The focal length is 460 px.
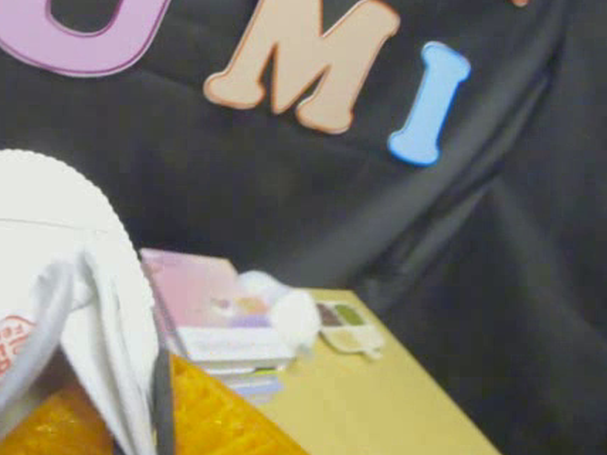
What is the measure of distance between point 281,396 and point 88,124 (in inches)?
21.91

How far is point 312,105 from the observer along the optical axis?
0.857m

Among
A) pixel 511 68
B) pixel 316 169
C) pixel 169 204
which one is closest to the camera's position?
pixel 169 204

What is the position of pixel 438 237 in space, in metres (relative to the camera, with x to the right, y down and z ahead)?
(0.380, 0.038, 1.259)

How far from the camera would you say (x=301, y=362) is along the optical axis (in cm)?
73.5

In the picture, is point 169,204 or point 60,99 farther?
point 169,204

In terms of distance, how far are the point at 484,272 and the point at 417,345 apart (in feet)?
1.006

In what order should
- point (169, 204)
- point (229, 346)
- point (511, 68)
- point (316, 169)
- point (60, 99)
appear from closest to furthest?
point (229, 346) → point (60, 99) → point (169, 204) → point (316, 169) → point (511, 68)

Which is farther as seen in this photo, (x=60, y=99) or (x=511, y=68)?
(x=511, y=68)

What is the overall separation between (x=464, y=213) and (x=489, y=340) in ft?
1.356

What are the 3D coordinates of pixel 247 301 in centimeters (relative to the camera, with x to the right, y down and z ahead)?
(-7.3, 11.7, 63.8)

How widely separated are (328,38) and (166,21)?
0.311 metres

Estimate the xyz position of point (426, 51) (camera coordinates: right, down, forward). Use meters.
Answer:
(0.298, -0.424, 0.949)

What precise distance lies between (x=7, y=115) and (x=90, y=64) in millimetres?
157

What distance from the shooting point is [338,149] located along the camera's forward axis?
3.109 feet

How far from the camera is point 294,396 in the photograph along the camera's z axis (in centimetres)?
64.1

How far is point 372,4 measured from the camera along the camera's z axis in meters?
0.813

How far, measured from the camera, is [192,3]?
63.4 centimetres

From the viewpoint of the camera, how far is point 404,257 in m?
1.238

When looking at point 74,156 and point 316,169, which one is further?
point 316,169

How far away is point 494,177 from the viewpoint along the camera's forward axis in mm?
1281

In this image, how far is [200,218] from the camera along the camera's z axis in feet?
2.819

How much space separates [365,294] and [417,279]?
0.183 metres
